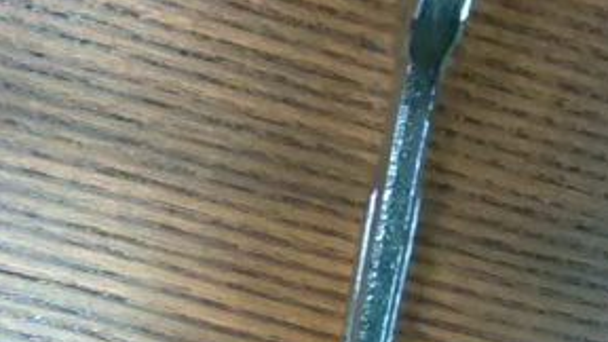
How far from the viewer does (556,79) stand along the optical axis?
3.12 inches

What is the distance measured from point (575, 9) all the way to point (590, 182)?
0.02 metres

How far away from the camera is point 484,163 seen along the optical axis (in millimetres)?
82

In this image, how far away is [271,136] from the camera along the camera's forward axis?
0.269ft

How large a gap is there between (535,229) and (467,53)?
0.02 meters

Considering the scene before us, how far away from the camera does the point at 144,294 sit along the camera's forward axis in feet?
0.29

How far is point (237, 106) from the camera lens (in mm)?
81

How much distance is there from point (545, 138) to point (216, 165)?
39mm

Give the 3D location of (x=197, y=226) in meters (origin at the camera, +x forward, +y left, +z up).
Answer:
(0.085, 0.013, -0.007)

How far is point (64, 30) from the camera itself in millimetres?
80

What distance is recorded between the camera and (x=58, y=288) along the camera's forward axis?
0.09 m

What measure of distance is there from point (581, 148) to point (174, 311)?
0.179 feet

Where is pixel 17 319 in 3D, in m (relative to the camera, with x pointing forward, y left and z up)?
(0.089, 0.037, -0.019)

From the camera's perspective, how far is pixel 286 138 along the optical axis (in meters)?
0.08

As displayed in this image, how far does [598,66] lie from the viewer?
0.08 m

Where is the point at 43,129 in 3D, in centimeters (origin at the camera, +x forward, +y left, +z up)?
(8.3, 3.1, 0.5)
